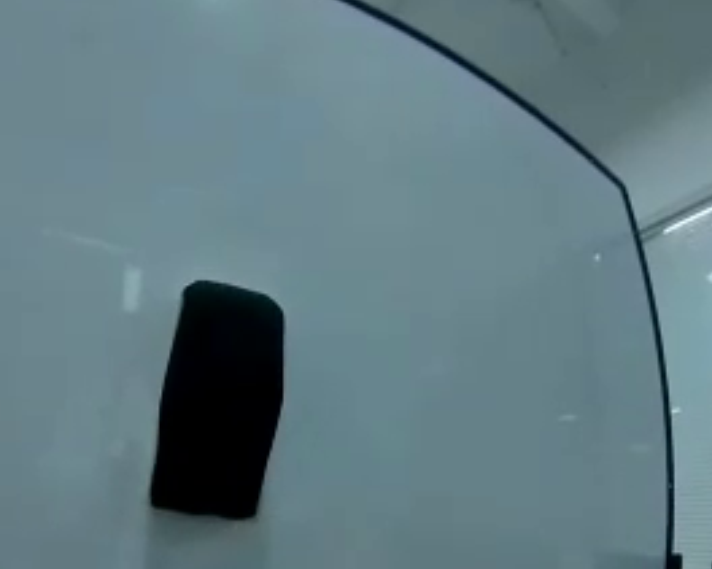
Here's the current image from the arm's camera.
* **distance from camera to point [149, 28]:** 28.2 centimeters
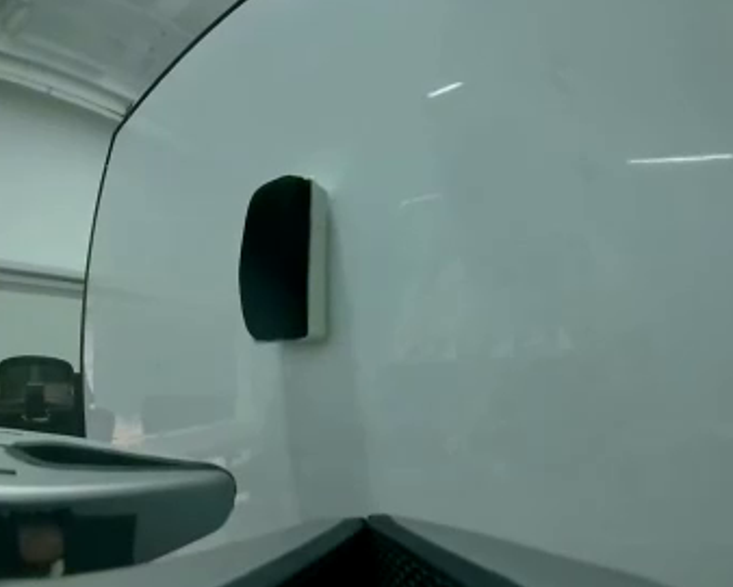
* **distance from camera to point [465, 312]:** 17.2 centimeters
